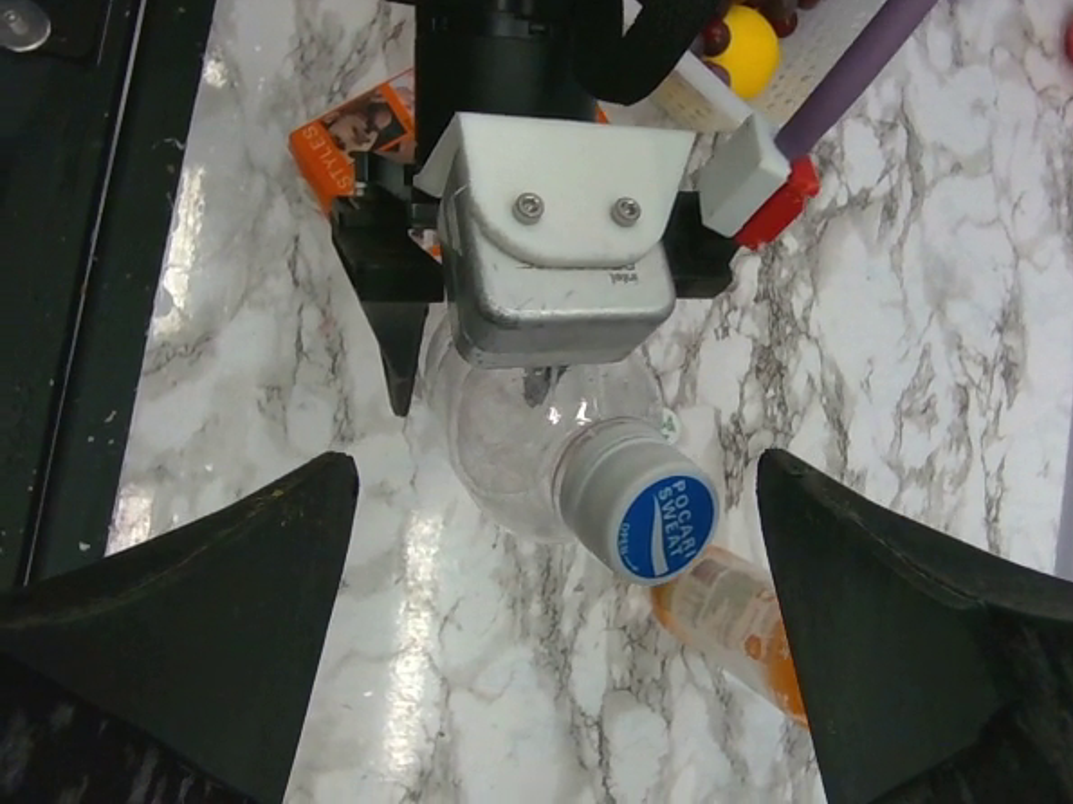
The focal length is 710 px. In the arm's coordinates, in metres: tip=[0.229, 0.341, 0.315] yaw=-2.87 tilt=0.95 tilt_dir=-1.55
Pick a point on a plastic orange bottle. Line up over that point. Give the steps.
Plastic orange bottle: pixel (718, 606)
Spot straight below the gripper: (520, 459)
Error right in the image: about 0.162 m
Error up in the image: about -0.100 m
Image right, in the arm's axes = (cos(yaw), sin(yaw)) = (cos(-2.87), sin(-2.87)) = (-0.963, -0.268)
Image up, in the arm's axes = (-sin(yaw), cos(yaw)) = (0.268, -0.963)
Move = error right * image right + error up * image up = 0.162 * (-0.963, -0.268) + (-0.100) * (0.268, -0.963) = (-0.183, 0.053) m
Target = tip + move = (0.229, 0.341) + (-0.183, 0.053) = (0.046, 0.394) m
Distance to move = sqrt((-0.183)^2 + 0.053^2) = 0.191 m
Lined up already (within 0.02 m)? 0.191 >= 0.02, so no
